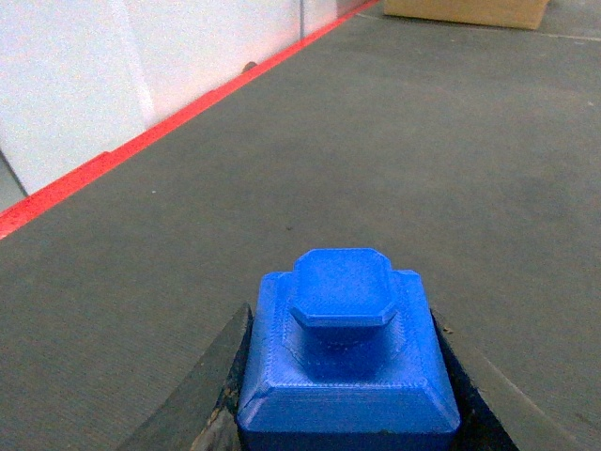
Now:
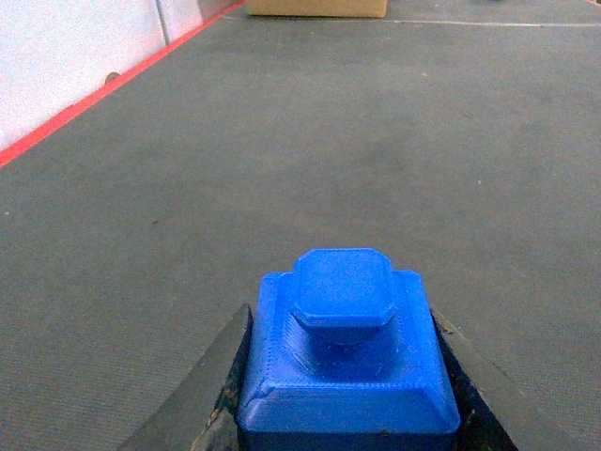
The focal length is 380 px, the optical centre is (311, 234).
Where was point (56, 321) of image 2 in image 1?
[193, 318]
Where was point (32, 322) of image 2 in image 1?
[171, 314]
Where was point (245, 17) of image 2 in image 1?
[381, 16]
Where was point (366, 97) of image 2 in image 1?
[518, 122]
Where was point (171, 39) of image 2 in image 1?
[306, 34]
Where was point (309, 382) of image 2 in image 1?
moved
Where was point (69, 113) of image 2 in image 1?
[210, 98]
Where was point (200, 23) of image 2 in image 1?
[335, 20]
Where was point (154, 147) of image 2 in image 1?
[289, 146]
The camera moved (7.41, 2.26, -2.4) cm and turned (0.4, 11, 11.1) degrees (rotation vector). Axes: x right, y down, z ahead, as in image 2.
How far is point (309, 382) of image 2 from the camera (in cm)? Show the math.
Same point in image 1: it moved, so can't triangulate
Depth ≈ 7.1 cm
